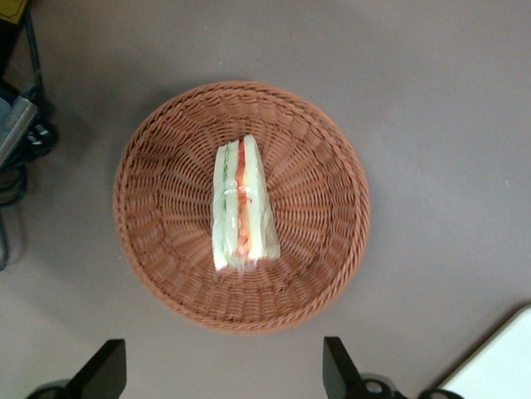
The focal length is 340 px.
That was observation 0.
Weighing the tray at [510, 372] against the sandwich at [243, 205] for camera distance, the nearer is the sandwich.
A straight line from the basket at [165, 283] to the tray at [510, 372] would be 47.1 cm long.
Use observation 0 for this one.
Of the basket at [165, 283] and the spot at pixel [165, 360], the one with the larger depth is the spot at pixel [165, 360].
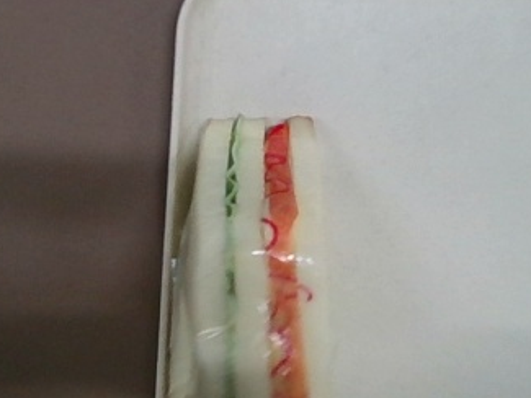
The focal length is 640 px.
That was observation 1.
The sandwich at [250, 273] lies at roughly 22.6 cm from the camera.
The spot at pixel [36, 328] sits 30.3 cm from the camera.
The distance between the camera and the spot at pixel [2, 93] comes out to 28.4 cm.
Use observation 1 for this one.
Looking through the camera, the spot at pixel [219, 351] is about 22.1 cm away.
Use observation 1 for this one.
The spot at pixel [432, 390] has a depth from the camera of 31.7 cm.
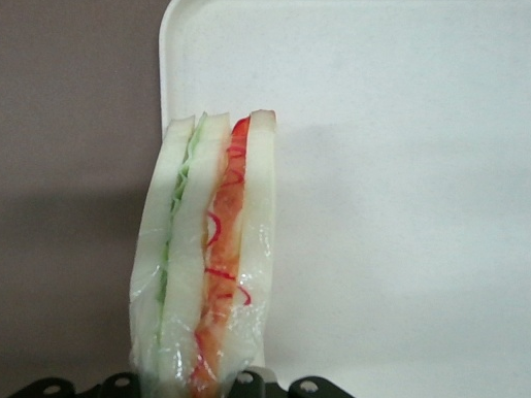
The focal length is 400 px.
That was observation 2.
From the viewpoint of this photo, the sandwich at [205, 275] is 12.9 cm away.
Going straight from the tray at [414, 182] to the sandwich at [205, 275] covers 15.1 cm.
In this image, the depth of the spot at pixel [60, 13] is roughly 21.3 cm.
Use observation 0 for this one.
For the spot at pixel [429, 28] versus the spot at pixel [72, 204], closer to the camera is the spot at pixel [429, 28].
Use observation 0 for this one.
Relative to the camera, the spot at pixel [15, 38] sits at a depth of 41.3 cm.
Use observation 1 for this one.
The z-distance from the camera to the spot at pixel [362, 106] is 29.5 cm.
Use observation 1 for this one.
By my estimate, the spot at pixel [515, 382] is 31.9 cm from the camera.
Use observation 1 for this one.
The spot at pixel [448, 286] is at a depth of 31.0 cm.
